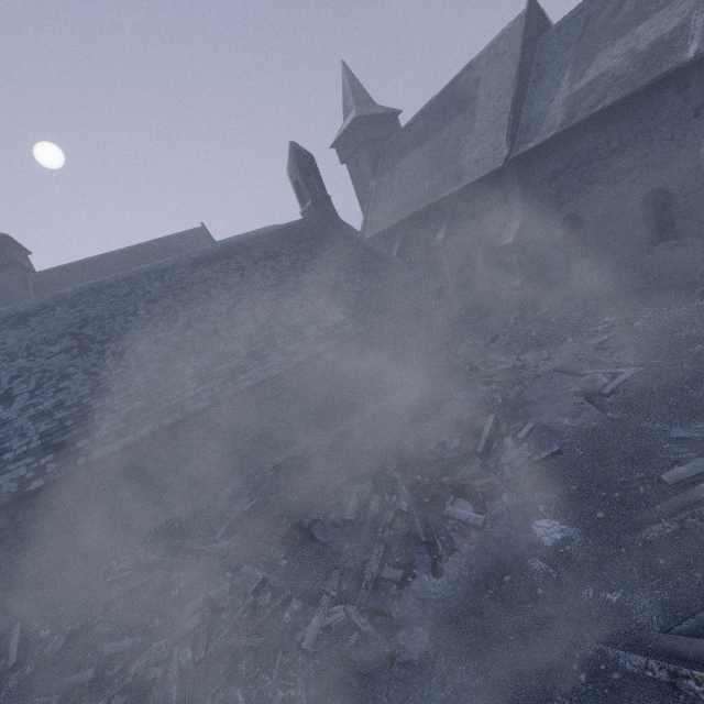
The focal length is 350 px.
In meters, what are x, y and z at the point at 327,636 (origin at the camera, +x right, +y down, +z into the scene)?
(-0.40, 4.55, 5.63)

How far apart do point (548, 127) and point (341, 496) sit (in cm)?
1571

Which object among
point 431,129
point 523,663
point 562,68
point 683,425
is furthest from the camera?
point 431,129

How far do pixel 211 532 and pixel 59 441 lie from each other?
18.8 ft

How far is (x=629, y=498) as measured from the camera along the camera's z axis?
18.0ft

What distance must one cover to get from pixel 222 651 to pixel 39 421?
9.97 meters

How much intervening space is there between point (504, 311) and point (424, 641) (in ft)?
55.1

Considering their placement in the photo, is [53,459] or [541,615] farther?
[53,459]

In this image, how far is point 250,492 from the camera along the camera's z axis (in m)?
10.9

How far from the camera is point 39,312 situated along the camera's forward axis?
48.3 feet

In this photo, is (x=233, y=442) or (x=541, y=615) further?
(x=233, y=442)

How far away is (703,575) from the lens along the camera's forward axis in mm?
4328

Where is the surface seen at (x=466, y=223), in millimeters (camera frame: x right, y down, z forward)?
(6041, -6735, 18500)

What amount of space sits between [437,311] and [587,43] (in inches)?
451

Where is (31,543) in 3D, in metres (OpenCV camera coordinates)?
(-9.19, 5.50, 10.09)

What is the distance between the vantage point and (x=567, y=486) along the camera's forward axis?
6352mm

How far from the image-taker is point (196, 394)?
484 inches

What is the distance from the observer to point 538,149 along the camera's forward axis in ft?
47.5

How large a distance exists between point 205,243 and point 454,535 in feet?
94.4

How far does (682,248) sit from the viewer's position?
12055mm

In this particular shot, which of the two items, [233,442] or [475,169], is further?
[475,169]

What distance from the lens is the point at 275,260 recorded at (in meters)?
17.5

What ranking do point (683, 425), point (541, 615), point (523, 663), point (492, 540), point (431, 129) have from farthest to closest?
point (431, 129)
point (683, 425)
point (492, 540)
point (541, 615)
point (523, 663)
